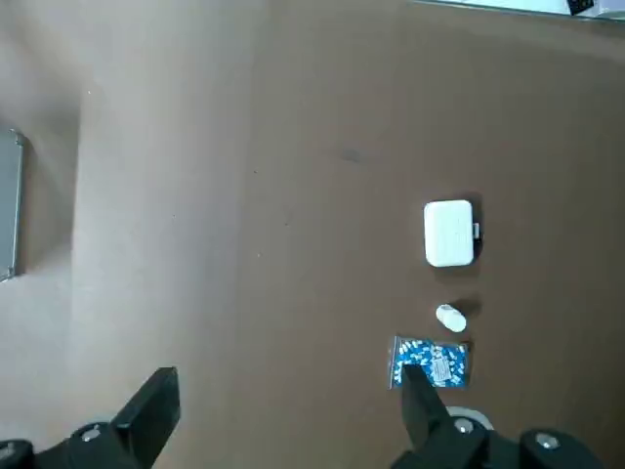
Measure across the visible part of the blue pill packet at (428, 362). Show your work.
True size: about 14.0 cm
Endpoints: (390, 362), (468, 362)
Size in pixels = 468 - 390 = 78 px
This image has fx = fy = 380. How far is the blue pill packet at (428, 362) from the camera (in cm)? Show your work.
Depth = focal length * true size / size in pixels = 380 * 14.0 / 78 = 68.2 cm
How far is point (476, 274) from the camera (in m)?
0.665
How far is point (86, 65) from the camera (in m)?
0.614
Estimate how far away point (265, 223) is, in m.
0.646
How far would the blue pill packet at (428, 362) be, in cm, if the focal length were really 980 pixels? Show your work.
Depth = focal length * true size / size in pixels = 980 * 14.0 / 78 = 175.9 cm
